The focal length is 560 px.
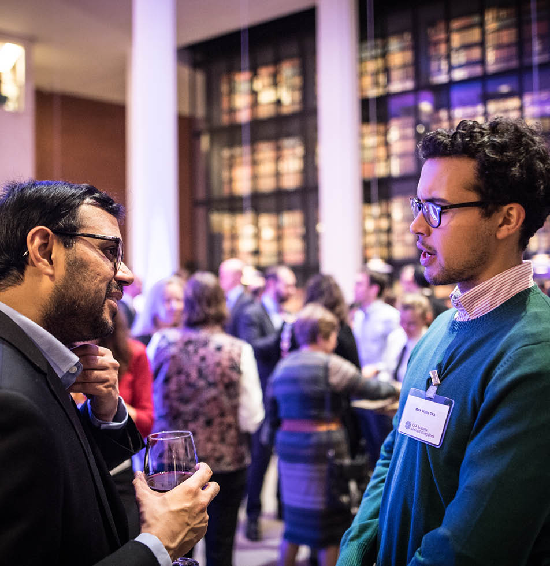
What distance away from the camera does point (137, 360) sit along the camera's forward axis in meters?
2.43

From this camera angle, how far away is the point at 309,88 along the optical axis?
1046cm

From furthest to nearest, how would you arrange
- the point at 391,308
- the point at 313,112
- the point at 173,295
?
the point at 313,112
the point at 391,308
the point at 173,295

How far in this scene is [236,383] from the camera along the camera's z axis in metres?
2.78

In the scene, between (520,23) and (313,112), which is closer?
(520,23)

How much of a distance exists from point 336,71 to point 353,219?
2.24 m

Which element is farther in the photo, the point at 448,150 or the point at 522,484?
the point at 448,150

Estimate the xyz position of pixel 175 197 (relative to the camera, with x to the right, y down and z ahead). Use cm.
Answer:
(-110, -95, 618)

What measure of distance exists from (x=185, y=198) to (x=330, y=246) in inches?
216

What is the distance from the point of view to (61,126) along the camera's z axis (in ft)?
37.0

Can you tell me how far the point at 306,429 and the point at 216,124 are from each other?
9954 mm

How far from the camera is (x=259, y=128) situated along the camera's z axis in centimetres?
1116

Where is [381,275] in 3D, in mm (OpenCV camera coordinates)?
(903, -66, 4738)

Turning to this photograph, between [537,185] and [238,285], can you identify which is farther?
[238,285]

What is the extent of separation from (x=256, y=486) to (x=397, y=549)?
290cm

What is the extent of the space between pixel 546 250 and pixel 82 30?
7793mm

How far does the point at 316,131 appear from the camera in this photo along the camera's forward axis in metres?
10.5

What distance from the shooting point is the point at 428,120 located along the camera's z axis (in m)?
9.33

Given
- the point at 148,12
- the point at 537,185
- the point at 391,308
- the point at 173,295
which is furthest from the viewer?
the point at 148,12

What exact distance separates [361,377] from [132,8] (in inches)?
289

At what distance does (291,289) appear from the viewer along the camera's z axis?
5.39 meters

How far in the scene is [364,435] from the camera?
4.24 meters

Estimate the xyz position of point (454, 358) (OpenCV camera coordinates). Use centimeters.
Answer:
(39, 16, 121)
